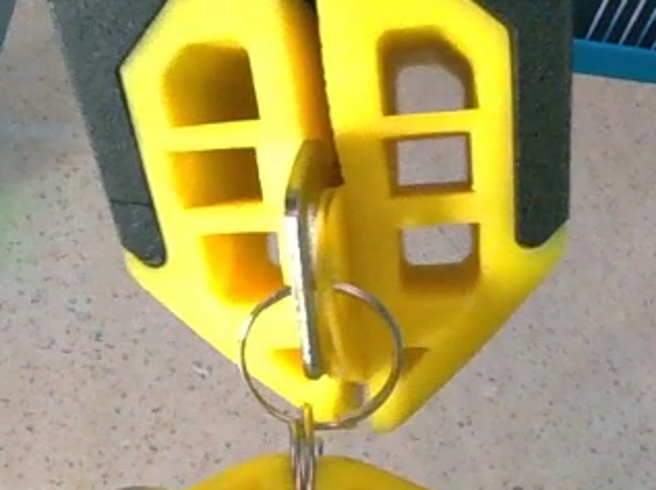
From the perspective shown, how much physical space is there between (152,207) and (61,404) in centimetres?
31.0

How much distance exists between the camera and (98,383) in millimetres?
392

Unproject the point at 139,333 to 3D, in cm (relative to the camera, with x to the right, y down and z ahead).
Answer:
(-9.7, 4.6, 41.8)

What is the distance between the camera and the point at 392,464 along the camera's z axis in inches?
15.87

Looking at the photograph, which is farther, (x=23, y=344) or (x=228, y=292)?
(x=23, y=344)

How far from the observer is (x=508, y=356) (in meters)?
0.469

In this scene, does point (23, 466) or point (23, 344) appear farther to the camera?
point (23, 344)

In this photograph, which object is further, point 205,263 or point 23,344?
point 23,344

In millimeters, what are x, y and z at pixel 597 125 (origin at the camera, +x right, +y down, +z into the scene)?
(220, -99, 668)

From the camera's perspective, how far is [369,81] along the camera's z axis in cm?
8.7

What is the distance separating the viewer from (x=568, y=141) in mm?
88

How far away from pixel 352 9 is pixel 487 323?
42mm

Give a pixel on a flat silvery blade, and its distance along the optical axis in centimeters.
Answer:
(307, 263), 8.5 centimeters

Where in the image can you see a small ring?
(323, 342)

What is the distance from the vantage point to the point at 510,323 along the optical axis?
1.599ft

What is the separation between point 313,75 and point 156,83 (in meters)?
0.018

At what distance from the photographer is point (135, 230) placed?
0.327 ft

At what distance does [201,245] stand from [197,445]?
0.302 meters

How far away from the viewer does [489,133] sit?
88mm
